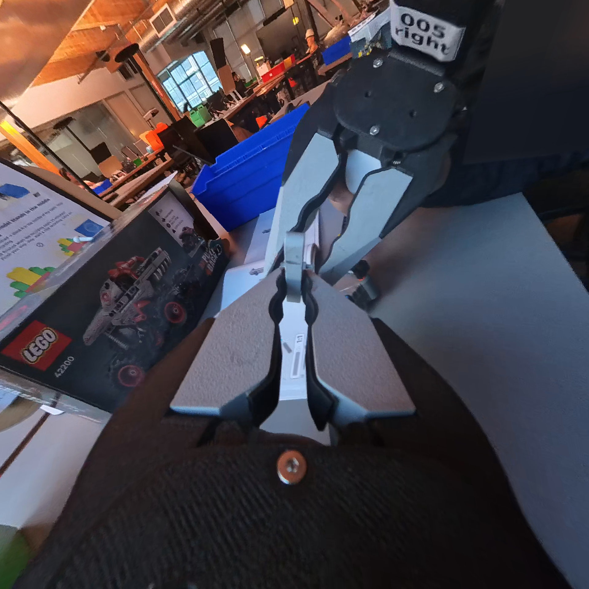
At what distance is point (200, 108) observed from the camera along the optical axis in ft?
12.937

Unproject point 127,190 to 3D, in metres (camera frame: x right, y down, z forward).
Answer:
(-1.253, -0.783, 1.858)

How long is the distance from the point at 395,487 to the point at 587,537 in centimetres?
13.7

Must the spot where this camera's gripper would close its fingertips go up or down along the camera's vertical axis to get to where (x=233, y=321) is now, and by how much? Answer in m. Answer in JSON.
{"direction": "down", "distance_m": 0.025}

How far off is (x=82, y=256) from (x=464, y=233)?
0.389 metres

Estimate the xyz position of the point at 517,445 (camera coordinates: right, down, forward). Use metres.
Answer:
(0.119, 0.080, 0.132)

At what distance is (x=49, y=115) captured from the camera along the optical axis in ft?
15.091

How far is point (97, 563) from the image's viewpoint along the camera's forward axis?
3.9 centimetres

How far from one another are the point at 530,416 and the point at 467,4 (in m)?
0.198

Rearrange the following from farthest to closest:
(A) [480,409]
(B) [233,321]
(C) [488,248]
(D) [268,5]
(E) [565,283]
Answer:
1. (D) [268,5]
2. (C) [488,248]
3. (E) [565,283]
4. (A) [480,409]
5. (B) [233,321]

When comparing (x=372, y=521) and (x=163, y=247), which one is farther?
(x=163, y=247)

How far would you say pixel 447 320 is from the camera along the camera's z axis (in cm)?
19.3

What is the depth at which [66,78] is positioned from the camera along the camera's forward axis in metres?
4.736

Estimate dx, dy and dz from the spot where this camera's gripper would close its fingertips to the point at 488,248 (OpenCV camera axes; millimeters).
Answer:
(173, -26, 68)

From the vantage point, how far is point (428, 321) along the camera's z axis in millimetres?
199

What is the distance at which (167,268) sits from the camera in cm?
31.0

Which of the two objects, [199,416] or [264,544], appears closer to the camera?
[264,544]

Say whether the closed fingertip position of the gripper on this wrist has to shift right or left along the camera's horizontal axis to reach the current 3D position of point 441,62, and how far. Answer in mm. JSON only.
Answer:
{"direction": "right", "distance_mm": 84}

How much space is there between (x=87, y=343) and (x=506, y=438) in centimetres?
31.5

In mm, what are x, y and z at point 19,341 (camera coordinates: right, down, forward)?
(-206, 35, 185)

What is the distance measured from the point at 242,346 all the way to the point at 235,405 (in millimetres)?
21

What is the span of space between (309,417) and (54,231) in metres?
0.434

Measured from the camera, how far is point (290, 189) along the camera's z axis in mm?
163

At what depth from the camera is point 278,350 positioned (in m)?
0.083

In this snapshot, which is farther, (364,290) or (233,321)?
(364,290)

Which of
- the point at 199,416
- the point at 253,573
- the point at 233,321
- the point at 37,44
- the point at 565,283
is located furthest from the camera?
the point at 37,44

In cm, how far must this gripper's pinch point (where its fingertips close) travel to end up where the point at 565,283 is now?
19.3
